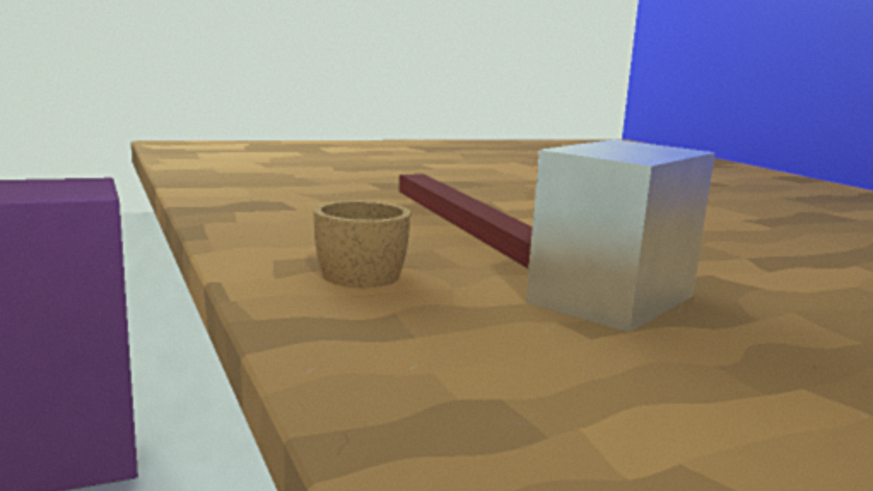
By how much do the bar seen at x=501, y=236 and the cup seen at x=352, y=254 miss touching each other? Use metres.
0.08
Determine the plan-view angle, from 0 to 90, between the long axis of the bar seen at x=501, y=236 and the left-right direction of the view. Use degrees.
68
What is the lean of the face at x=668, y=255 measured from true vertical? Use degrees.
0
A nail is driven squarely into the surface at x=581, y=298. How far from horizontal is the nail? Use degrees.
0
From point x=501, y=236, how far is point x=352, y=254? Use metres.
0.14
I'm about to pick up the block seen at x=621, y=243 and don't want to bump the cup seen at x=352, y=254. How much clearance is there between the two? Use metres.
0.07
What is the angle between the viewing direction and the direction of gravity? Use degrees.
75
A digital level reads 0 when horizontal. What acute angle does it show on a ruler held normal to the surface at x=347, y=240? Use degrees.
3
